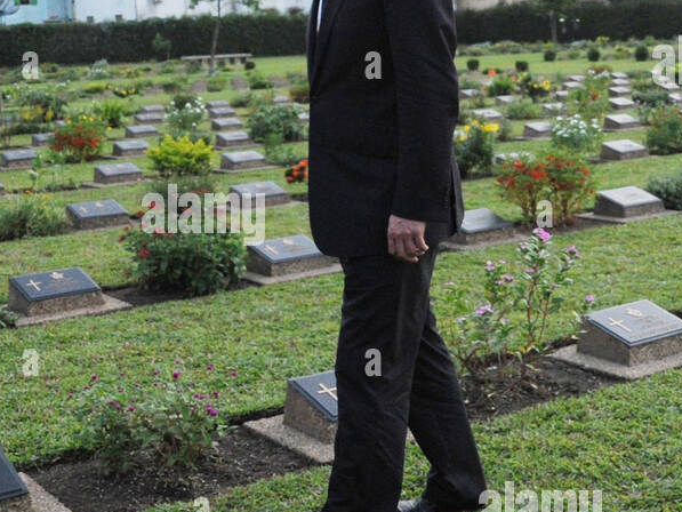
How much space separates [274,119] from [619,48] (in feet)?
86.8

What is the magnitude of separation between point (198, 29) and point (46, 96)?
24207 mm

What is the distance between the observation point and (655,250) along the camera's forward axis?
9.04m

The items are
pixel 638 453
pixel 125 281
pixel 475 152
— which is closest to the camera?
pixel 638 453

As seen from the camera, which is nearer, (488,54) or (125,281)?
(125,281)

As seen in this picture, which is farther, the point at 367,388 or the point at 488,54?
the point at 488,54

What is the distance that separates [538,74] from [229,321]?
23.6 metres

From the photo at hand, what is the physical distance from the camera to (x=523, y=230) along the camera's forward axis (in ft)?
33.3

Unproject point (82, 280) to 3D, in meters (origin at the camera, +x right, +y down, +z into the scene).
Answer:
(-1.87, 0.18, 7.54)

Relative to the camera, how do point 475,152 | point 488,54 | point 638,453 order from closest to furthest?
point 638,453
point 475,152
point 488,54

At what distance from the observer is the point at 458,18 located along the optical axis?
5140cm

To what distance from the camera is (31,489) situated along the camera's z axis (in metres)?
4.38

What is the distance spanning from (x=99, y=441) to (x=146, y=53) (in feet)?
132

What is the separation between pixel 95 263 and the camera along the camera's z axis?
8829 millimetres

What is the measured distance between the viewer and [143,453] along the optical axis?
15.1 feet

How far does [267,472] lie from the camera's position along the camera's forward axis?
15.3 ft

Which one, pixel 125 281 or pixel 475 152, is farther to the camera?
pixel 475 152

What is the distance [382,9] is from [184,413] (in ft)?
6.92

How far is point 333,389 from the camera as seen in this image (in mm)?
5108

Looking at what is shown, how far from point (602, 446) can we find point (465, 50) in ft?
135

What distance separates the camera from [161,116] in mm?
20660

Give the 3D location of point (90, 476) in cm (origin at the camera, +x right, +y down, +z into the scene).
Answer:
(-111, 98, 461)

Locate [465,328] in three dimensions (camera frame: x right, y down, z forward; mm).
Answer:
(641, 380, 5689)
